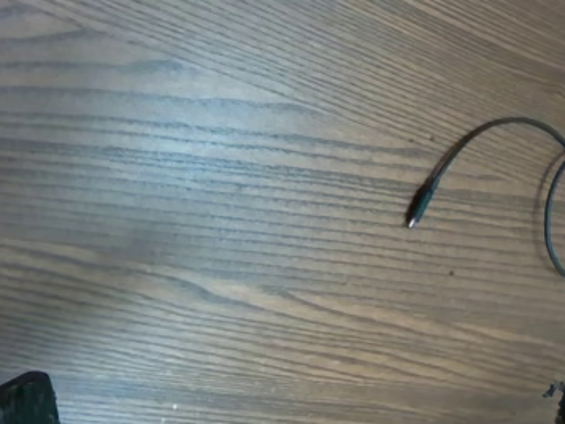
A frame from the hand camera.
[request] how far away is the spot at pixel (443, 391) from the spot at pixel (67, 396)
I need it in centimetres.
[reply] 27.1 centimetres
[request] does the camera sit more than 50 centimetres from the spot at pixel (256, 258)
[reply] No
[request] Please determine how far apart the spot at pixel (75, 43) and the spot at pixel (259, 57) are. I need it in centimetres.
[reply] 10.5 centimetres
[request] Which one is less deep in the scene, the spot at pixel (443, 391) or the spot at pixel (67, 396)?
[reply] The spot at pixel (67, 396)
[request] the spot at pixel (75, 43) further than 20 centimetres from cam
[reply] Yes
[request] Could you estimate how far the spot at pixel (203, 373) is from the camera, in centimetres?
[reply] 32.9 centimetres
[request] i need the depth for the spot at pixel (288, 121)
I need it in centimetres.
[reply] 33.6 centimetres
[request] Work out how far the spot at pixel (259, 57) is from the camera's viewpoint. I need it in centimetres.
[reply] 32.6 centimetres
